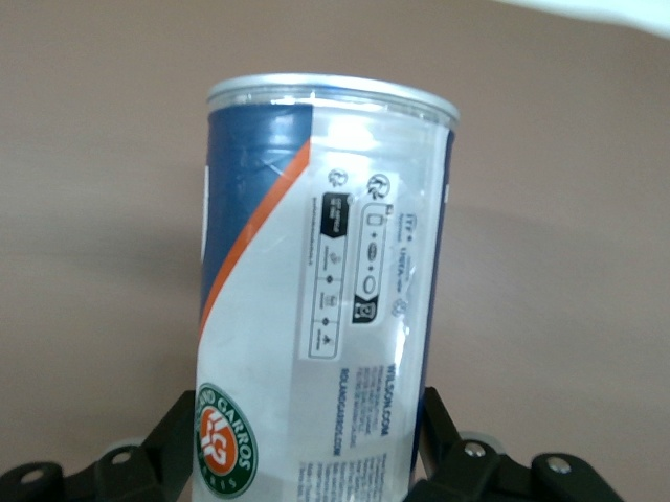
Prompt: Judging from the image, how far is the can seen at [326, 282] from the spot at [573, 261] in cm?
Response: 21.1

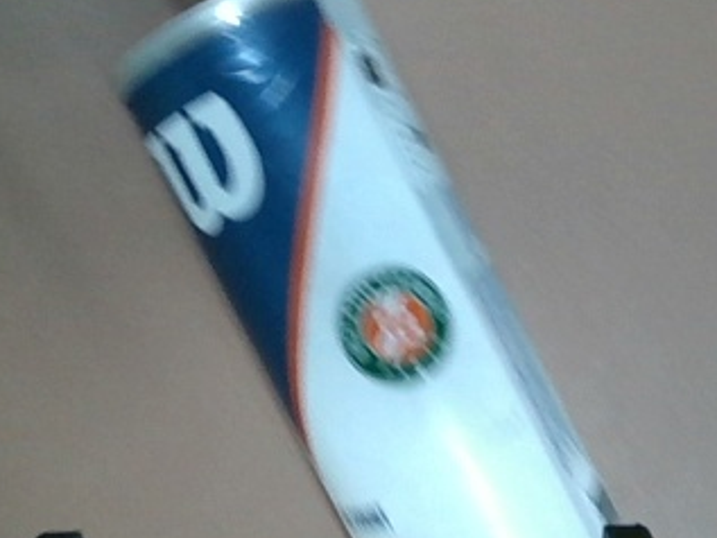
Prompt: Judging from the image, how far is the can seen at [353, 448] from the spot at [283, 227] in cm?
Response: 5.9

